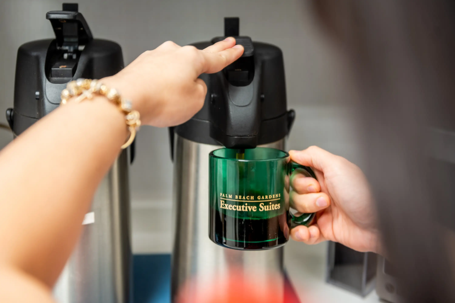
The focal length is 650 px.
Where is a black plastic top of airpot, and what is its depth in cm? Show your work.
Pixel: (243, 97)
Opposite edges: (223, 145), (265, 43)
Apparent size = sqrt((265 - 223)^2 + (145 - 43)^2) = 110 px
Actual size ≈ 12.1 cm
Distance = focal length * actual size / apparent size = 650 * 12.1 / 110 = 71.5 cm
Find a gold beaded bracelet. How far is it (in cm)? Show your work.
Pixel: (107, 92)
Opposite edges: (69, 82), (140, 124)
Apparent size = sqrt((140 - 69)^2 + (124 - 82)^2) = 82 px
Actual size ≈ 7.1 cm
Distance = focal length * actual size / apparent size = 650 * 7.1 / 82 = 56.3 cm
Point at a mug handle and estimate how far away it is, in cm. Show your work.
Pixel: (306, 173)
Opposite edges: (299, 164), (302, 225)
Apparent size = sqrt((302 - 299)^2 + (225 - 164)^2) = 61 px
Actual size ≈ 6.9 cm
Distance = focal length * actual size / apparent size = 650 * 6.9 / 61 = 73.5 cm
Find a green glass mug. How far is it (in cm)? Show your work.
Pixel: (252, 198)
Opposite edges: (250, 249), (255, 148)
Apparent size = sqrt((255 - 250)^2 + (249 - 148)^2) = 101 px
Actual size ≈ 10.1 cm
Distance = focal length * actual size / apparent size = 650 * 10.1 / 101 = 65.0 cm
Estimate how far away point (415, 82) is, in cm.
39.6
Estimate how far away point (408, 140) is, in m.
0.397
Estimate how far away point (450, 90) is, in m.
0.401
